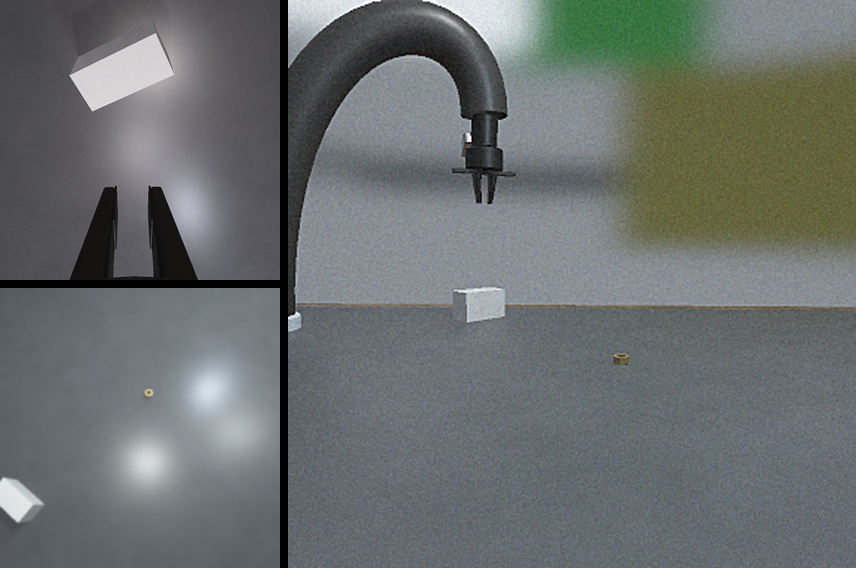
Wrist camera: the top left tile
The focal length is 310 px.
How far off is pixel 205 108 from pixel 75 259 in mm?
298

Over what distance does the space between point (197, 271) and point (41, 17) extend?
16.25 inches

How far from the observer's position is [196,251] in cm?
45.1

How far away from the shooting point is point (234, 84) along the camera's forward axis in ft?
1.007

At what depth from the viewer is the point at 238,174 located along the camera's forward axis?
1.221ft

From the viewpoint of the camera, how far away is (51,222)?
0.413 metres

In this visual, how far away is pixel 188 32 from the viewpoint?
0.911ft

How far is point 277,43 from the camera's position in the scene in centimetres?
28.5

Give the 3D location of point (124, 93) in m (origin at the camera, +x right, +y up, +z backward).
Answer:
(-0.013, 0.039, -0.259)

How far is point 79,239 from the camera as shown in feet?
1.420

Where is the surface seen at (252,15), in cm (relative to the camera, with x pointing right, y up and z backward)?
(10.0, 11.0, -27.0)

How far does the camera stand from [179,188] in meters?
0.383

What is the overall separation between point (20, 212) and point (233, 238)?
0.291 m

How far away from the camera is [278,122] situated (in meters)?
0.332

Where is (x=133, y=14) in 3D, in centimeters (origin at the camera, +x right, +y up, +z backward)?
(-0.6, 11.1, -26.8)
